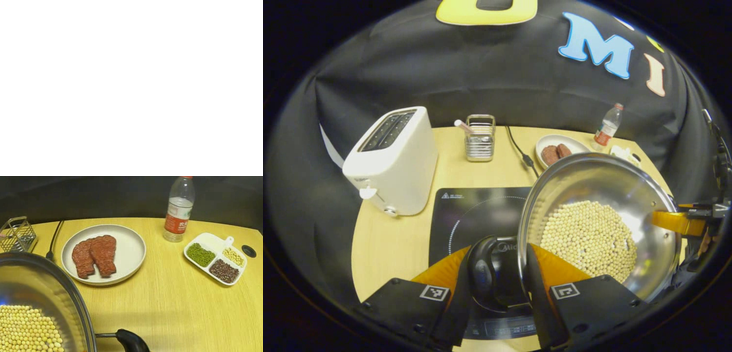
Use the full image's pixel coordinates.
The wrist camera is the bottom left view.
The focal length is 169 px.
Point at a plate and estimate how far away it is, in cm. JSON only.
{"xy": [128, 249], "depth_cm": 42.4}
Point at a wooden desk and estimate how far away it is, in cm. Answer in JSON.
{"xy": [207, 323], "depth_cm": 29.4}
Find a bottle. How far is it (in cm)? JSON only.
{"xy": [178, 207], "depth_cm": 34.4}
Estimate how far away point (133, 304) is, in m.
0.339
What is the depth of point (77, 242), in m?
0.436
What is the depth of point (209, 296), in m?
0.330
